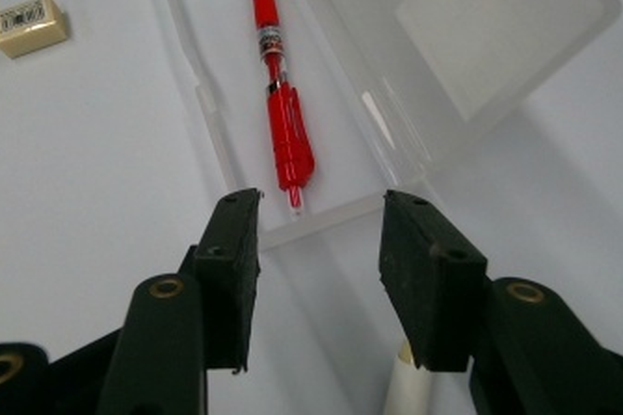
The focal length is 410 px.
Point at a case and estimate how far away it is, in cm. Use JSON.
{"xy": [482, 32], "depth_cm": 12.6}
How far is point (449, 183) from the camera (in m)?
0.168
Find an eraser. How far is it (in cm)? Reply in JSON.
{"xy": [30, 25], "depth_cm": 20.7}
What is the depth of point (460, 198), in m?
0.165
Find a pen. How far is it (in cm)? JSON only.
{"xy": [281, 108], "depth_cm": 17.6}
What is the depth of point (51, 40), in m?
0.214
